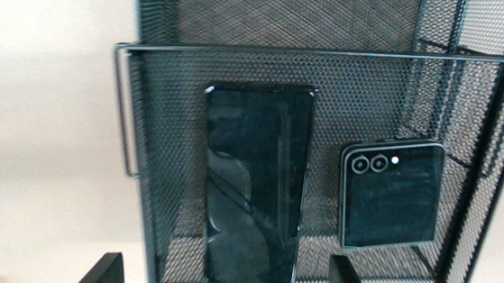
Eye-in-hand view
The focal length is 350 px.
Tell me the distance from the camera to the phone @ <389, 189>. 24.7 centimetres
Would the phone @ <389, 189> make it through a 10 centimetres-wide passage? Yes
